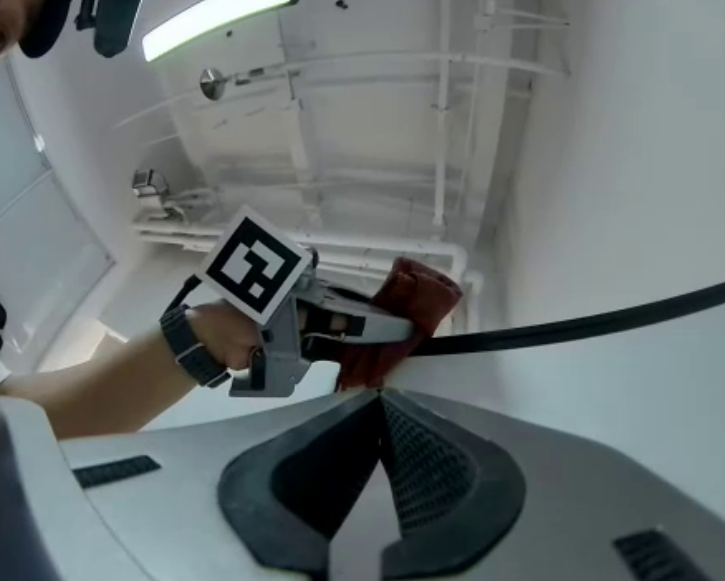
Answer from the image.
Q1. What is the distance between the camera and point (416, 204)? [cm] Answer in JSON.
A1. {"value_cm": 218.7}

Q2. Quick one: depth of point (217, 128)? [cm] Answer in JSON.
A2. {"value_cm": 210.6}

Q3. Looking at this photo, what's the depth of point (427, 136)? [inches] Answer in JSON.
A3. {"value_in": 66.7}

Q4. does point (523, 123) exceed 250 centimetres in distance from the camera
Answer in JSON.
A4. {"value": false}

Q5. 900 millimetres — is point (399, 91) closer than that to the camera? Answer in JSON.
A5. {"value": false}

